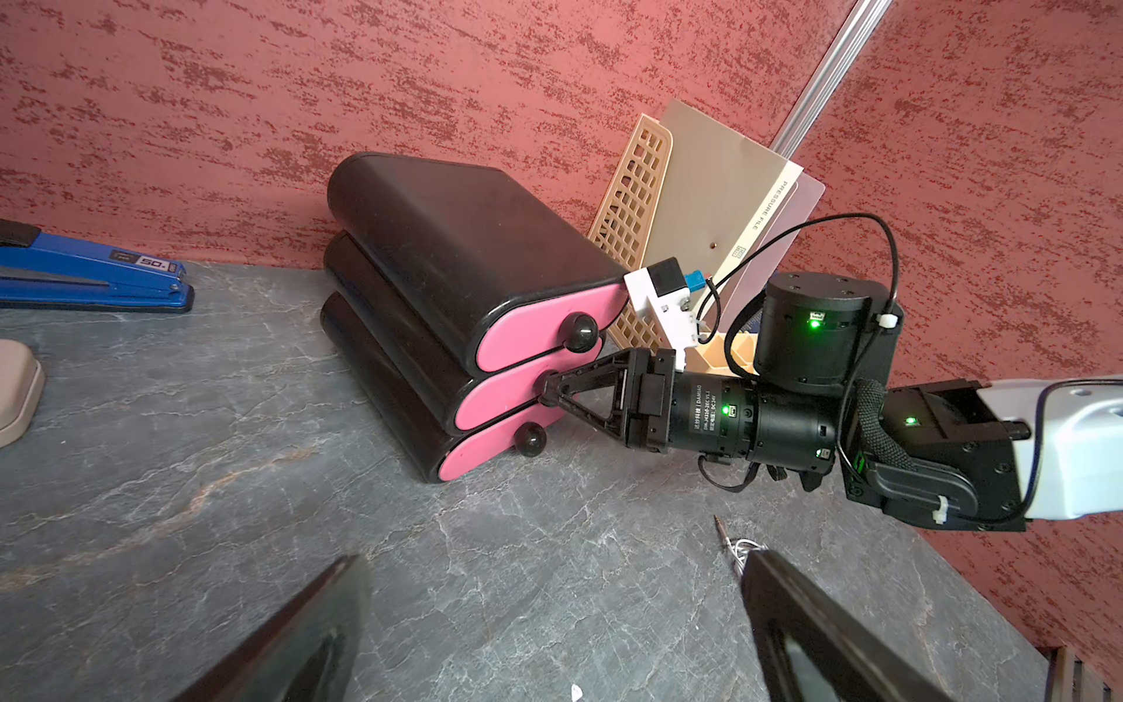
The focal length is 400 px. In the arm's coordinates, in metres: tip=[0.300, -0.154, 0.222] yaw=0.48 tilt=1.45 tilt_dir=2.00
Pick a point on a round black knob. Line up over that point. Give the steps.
Round black knob: at (528, 434)
Spot straight below the gripper: below the image
Error right in the image ≈ 0.040 m
Error up in the image ≈ 0.206 m
Image right, in the arm's axes = (cos(yaw), sin(yaw)) = (cos(0.48), sin(0.48)) = (0.887, 0.462)
Image up, in the arm's axes = (-sin(yaw), cos(yaw)) = (-0.462, 0.887)
Move = error right × image right + error up × image up = 0.040 × (0.887, 0.462) + 0.206 × (-0.462, 0.887) = (-0.060, 0.201) m
New position = tip + move = (0.300, -0.154) + (-0.060, 0.201) = (0.240, 0.047) m
Distance to move = √((-0.060)² + 0.201²) = 0.210 m
Lined up to begin with (within 0.02 m)? 0.210 ≥ 0.02, so no
